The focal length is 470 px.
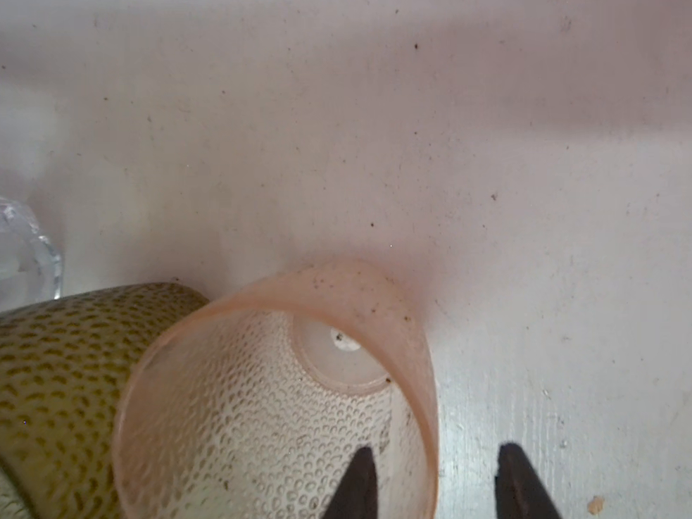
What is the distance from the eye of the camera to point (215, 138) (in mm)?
185

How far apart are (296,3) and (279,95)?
3.1cm

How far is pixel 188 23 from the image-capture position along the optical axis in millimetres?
179

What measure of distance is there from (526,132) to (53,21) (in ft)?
0.587

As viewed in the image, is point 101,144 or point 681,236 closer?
point 681,236

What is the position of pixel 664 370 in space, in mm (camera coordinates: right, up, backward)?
(120, -39, -163)

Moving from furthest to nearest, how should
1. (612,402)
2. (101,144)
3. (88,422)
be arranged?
(101,144), (612,402), (88,422)

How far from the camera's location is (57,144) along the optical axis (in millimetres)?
201

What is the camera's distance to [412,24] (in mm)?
159

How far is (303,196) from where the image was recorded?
0.181 m

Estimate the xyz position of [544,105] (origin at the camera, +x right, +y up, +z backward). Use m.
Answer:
(0.071, 0.051, -0.154)

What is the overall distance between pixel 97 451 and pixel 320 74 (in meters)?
0.121

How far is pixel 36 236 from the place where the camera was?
0.210 meters

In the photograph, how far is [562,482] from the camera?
7.24 inches

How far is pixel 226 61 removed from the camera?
0.178 meters

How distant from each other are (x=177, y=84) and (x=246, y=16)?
35 mm

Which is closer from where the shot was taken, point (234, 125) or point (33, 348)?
point (33, 348)

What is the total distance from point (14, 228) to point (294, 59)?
0.125 meters

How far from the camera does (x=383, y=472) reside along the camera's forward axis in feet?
0.515

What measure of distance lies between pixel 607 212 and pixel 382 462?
0.119m

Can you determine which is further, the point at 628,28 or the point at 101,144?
the point at 101,144

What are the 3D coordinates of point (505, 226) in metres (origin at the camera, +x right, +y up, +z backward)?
(0.059, 0.011, -0.166)

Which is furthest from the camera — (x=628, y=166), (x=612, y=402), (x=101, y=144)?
(x=101, y=144)
